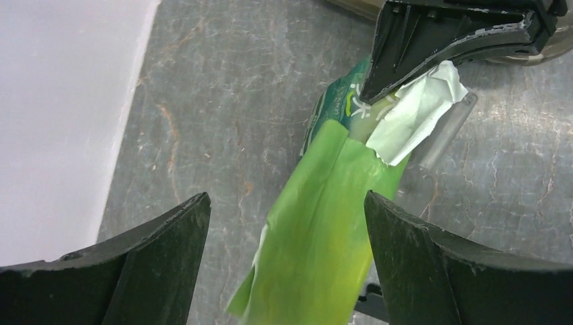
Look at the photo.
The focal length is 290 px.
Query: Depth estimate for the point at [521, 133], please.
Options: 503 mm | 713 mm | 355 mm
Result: 355 mm
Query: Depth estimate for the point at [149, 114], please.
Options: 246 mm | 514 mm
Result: 514 mm
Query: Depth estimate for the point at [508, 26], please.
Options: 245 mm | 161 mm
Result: 161 mm
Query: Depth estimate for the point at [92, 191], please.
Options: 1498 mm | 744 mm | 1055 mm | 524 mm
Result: 524 mm
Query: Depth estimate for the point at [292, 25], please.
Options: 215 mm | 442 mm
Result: 442 mm
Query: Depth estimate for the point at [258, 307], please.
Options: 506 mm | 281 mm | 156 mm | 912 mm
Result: 156 mm
